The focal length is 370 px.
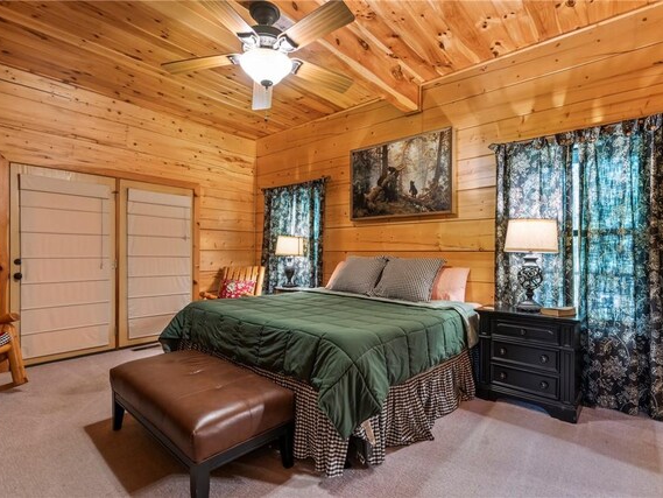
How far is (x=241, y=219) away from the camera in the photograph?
17.4 feet

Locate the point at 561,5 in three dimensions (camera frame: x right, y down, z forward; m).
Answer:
(1.59, -1.68, 2.49)

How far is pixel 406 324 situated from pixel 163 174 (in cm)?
364

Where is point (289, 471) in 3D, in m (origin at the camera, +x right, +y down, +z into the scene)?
(-0.21, 1.12, 1.84)

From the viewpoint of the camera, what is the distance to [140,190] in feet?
14.0

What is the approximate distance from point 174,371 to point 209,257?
3.07m

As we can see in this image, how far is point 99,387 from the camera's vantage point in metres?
3.00

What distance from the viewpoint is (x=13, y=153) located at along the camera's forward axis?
345 cm

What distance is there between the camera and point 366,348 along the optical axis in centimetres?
183

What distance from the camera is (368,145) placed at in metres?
4.04

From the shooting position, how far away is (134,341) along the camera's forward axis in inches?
168

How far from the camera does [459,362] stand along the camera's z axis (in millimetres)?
2693

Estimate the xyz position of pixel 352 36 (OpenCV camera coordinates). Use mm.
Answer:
(166, -1657, 2857)

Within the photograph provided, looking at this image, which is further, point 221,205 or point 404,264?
point 221,205

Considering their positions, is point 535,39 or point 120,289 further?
point 120,289

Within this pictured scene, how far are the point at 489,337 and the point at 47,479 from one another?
271cm

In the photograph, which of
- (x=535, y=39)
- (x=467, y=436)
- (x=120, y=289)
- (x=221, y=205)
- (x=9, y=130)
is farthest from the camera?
(x=221, y=205)

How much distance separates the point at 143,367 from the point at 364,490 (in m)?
1.36

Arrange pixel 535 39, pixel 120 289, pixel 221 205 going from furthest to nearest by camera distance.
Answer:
pixel 221 205 > pixel 120 289 > pixel 535 39

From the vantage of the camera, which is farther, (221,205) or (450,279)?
(221,205)

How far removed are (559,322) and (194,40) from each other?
3459 mm

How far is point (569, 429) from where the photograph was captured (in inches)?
87.2

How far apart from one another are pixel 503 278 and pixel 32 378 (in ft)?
13.3
